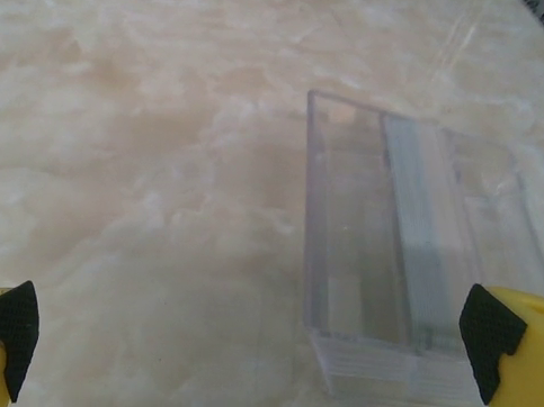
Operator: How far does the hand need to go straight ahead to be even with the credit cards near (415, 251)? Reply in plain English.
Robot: The along-axis distance from the fingertips to the credit cards near (415, 251) works out to 10.3 centimetres.
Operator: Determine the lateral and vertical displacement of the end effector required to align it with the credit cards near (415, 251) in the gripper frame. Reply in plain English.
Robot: To line the gripper up with the credit cards near (415, 251) in its own frame, it should move 8.3 centimetres to the right and 6.9 centimetres down.
